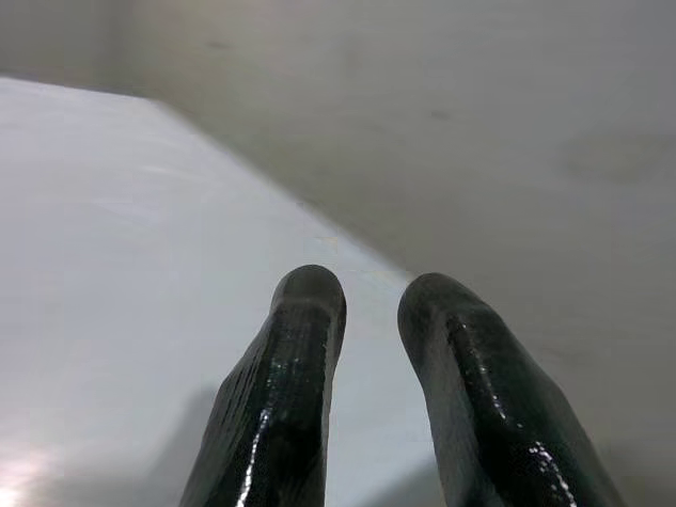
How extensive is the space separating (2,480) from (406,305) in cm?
13.2

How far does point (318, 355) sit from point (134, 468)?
11.2 cm

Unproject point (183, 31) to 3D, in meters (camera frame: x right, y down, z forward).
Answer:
(-0.331, -0.476, 0.931)

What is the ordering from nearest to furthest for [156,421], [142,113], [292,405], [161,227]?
[292,405], [156,421], [161,227], [142,113]

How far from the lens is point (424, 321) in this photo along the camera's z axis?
0.09 m

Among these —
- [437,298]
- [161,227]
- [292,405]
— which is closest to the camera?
[292,405]

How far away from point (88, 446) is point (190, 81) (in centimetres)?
91.6

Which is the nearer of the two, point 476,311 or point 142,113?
point 476,311

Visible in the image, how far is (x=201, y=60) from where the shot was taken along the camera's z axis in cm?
88.1

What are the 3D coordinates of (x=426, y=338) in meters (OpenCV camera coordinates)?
(0.017, 0.017, 0.084)

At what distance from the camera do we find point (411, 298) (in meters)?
0.09

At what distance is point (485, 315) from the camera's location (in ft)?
0.24

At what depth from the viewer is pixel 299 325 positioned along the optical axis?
0.232ft

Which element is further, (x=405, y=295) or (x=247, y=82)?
(x=247, y=82)

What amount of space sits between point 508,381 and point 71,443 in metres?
0.15

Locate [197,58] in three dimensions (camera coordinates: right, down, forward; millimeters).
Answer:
(-288, -401, 892)

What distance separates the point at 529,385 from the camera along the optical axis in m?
0.06

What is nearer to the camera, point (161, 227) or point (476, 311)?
point (476, 311)

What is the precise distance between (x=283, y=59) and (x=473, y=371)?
2.584 ft

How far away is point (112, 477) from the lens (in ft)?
0.45

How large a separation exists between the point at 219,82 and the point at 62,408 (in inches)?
31.37

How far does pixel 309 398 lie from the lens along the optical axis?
0.196ft

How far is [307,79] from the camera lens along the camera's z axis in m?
0.75
